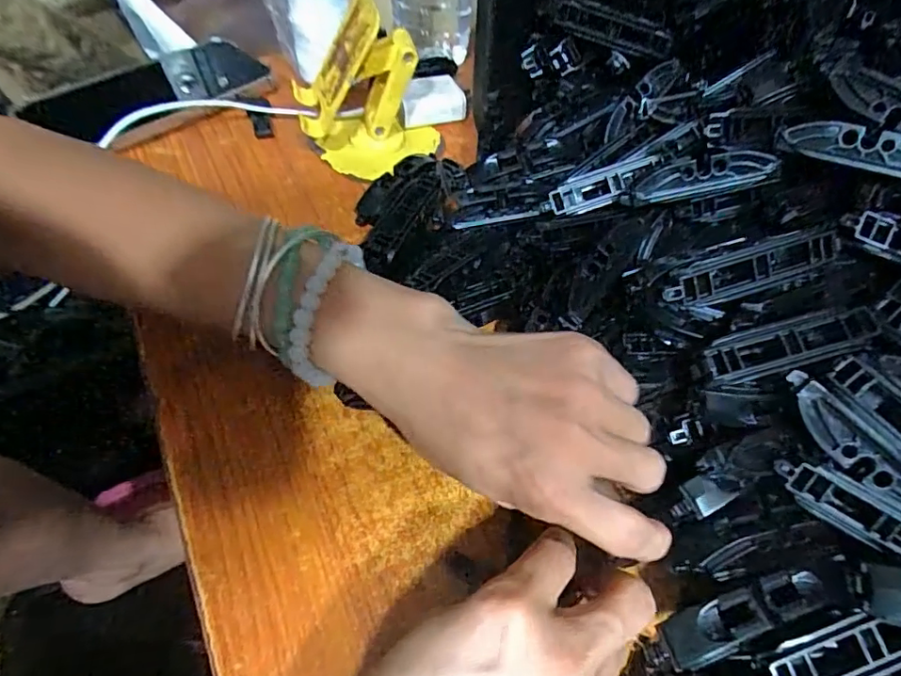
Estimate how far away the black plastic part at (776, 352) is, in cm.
22.4
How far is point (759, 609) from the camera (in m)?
0.19
